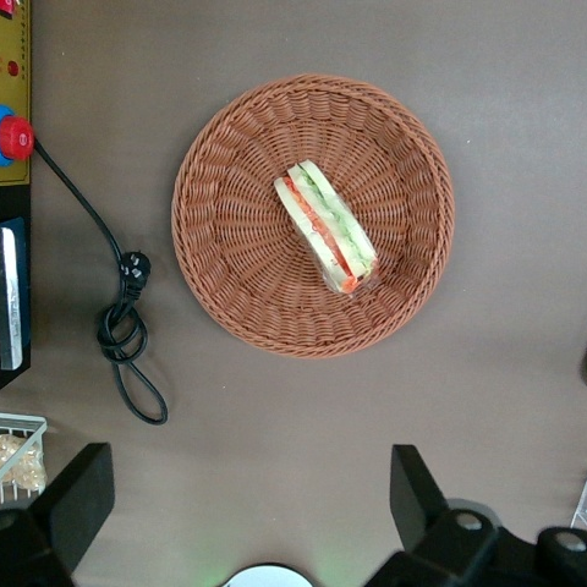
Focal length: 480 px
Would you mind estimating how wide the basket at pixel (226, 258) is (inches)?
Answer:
Around 11.5 in across.
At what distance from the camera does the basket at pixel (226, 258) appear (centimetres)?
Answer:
The basket at pixel (226, 258) sits about 54.7 cm away.
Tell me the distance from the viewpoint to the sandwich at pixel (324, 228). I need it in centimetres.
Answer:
I'd say 45.8 cm.
